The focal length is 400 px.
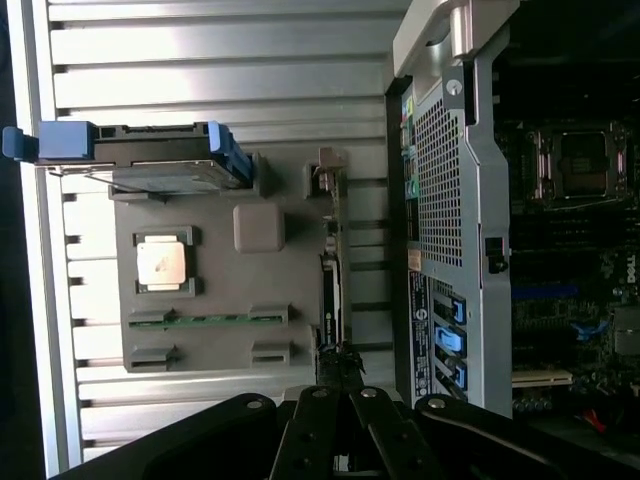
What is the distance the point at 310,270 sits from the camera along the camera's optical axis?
14.82 inches

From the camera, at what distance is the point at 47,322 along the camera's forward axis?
0.376m

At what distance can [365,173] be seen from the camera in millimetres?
378

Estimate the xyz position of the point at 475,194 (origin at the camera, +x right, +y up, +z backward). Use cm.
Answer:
(8.5, 2.7, -21.4)

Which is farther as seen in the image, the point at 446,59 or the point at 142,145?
the point at 446,59

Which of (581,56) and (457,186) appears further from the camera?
(581,56)

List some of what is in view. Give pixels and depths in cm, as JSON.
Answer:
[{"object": "tray", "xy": [216, 352], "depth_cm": 37.6}, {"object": "thin dark strip", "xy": [330, 289], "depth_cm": 29.9}]

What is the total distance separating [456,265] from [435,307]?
113mm

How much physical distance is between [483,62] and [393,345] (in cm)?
25.7

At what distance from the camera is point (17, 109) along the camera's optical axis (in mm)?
365

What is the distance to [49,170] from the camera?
22.6cm

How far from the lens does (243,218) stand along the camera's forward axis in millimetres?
232

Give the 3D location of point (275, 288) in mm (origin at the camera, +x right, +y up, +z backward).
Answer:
(-41, -42, -375)

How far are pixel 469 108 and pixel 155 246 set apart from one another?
0.278m

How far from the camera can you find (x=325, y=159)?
25.0cm

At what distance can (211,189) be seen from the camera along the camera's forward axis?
0.338m

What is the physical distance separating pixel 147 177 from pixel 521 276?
12.96 inches

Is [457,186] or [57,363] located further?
[57,363]
